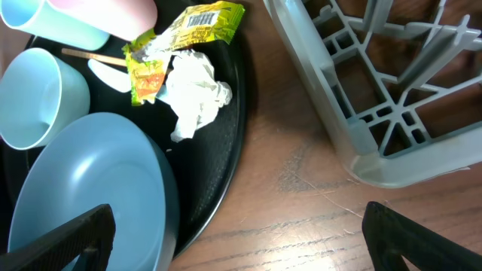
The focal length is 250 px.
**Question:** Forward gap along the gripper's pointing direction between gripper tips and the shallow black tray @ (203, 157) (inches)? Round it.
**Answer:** ~5 in

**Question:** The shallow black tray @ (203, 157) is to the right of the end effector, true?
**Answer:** no

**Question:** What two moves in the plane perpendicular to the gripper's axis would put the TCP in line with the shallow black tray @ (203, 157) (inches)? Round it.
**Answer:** 1 in to the left, 2 in down

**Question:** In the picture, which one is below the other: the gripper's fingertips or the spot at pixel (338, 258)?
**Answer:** the spot at pixel (338, 258)

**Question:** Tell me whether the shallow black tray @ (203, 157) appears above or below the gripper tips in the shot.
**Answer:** above

